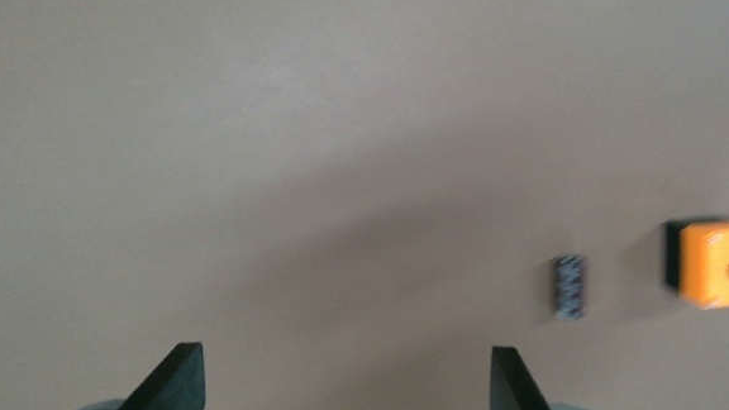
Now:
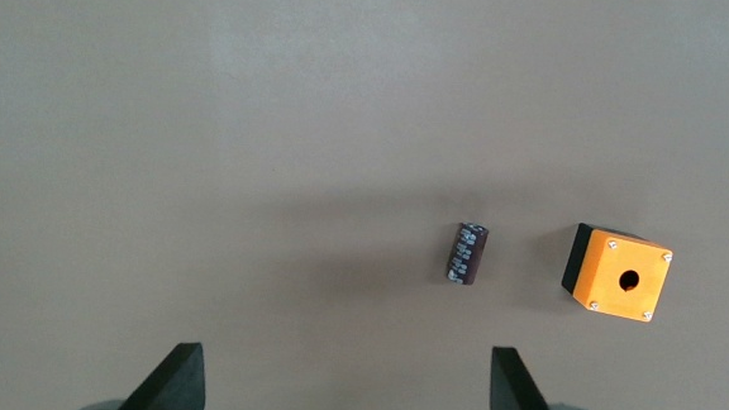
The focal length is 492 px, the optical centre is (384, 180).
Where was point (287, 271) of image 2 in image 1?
[400, 359]
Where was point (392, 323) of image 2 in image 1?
hidden
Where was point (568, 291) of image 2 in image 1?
[674, 291]
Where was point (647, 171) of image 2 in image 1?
[714, 151]
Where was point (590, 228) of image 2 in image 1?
[679, 225]
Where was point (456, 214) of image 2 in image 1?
[545, 250]
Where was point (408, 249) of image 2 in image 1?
[510, 300]
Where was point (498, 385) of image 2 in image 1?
on the gripper
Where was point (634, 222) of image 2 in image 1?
[716, 203]
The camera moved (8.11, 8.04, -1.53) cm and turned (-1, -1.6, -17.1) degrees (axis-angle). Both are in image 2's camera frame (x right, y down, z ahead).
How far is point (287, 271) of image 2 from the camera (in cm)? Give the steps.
Same point in image 1: (400, 359)
Lens distortion: small
Corrected for the turn = (400, 359) rotated by (1, 1.6, 17.1) degrees = (362, 348)
Disparity in y = 348 − 271 = 77 px
Pixels from centre = 348 − 180 = 168 px
Depth = (focal length × move down − pixels from centre × move ahead) / disparity = (492 × 8.04 − 168 × (-1.53)) / 77 = (3955.68 − (-257.04)) / 77 = 4212.72 / 77 = 54.7 cm
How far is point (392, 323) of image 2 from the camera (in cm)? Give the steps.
Same point in image 1: hidden, so can't triangulate
Estimated depth ≈ 55.4 cm
